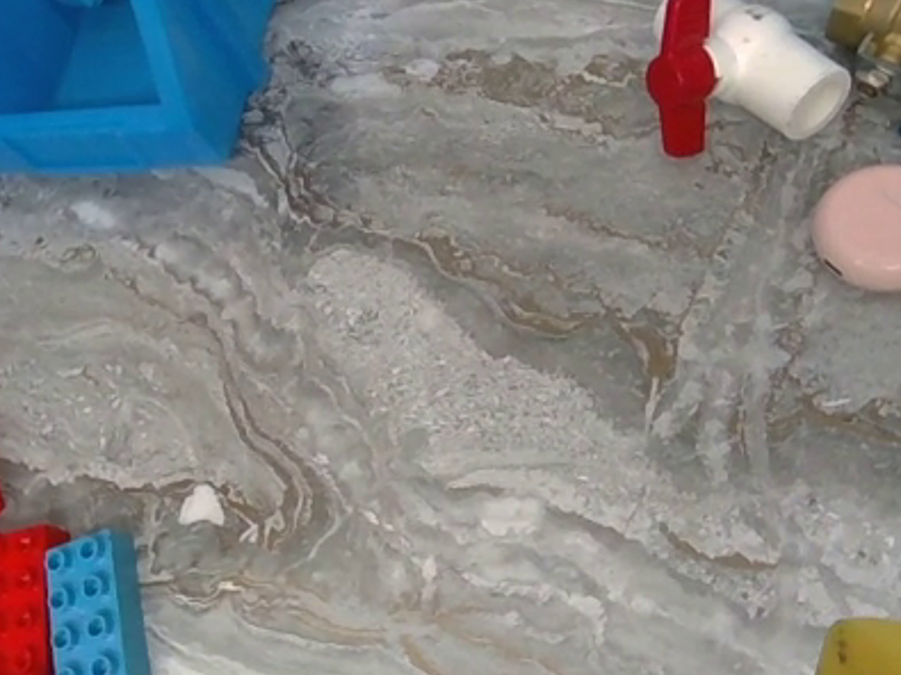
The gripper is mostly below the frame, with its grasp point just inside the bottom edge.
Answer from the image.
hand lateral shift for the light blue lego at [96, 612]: left 11.0 cm
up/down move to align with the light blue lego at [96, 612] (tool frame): down 18.1 cm
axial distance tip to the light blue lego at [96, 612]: 20.6 cm
